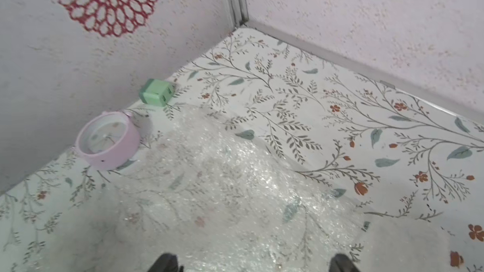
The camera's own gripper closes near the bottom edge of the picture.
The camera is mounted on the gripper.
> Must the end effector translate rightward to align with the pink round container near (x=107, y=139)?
No.
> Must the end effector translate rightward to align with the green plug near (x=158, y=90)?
No.
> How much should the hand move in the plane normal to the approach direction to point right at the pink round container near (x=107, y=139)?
Shift 23.1 cm left and 13.0 cm down.
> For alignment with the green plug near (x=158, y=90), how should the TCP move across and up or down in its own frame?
The alignment correction needed for the green plug near (x=158, y=90) in the tool frame is 17.0 cm left and 8.5 cm down.
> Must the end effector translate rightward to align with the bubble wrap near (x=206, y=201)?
No.
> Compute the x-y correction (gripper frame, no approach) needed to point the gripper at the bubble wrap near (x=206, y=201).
The gripper should go 6.3 cm left and 16.2 cm down.
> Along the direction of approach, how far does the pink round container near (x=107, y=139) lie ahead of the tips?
It's 29.9 cm.
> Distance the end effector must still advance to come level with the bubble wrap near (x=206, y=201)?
Around 20.7 cm forward.
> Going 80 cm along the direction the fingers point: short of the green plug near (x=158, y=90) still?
No.
